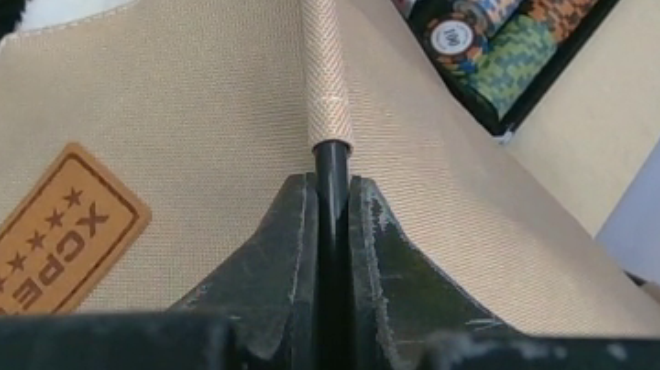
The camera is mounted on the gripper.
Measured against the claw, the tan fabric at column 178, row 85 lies left.
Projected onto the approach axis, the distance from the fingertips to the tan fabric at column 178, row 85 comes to 3.6 centimetres.
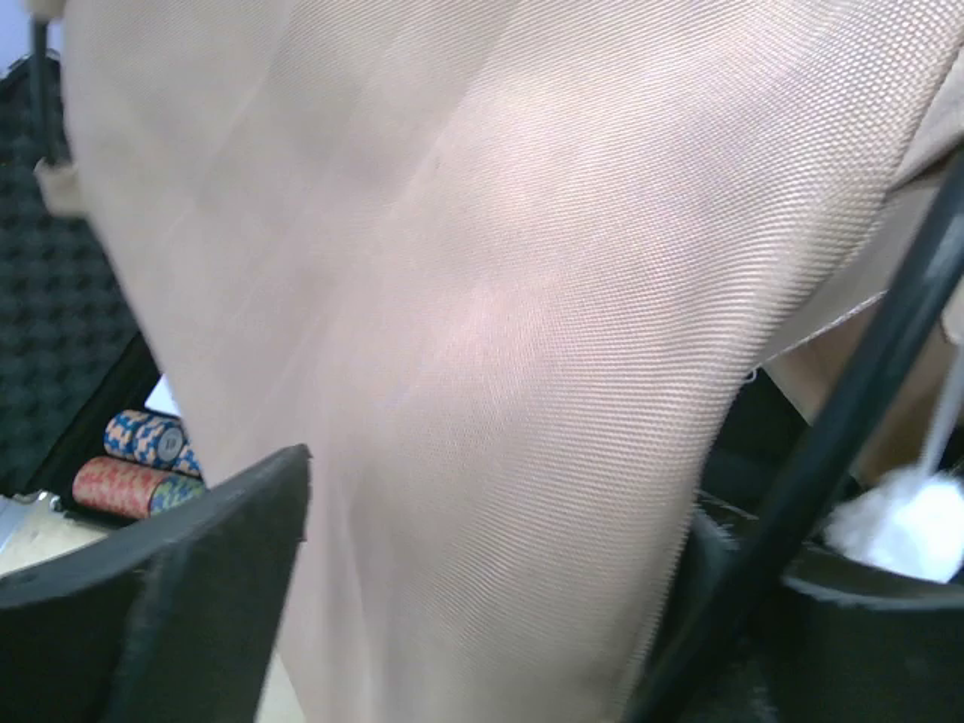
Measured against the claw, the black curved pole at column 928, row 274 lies right.
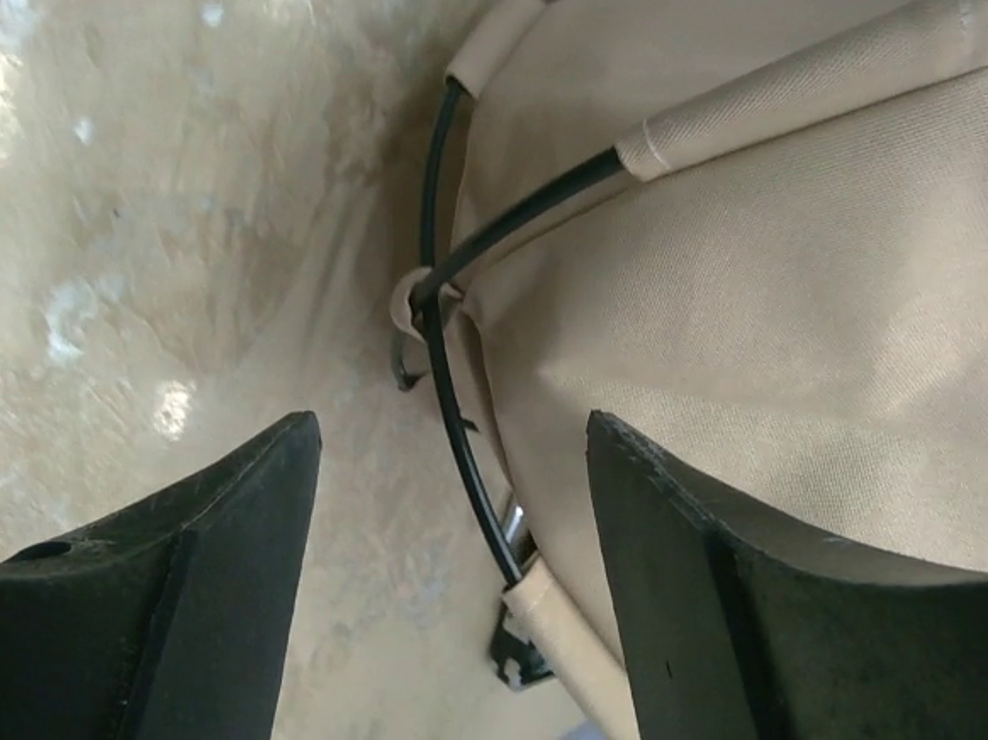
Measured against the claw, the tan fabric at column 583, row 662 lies right.
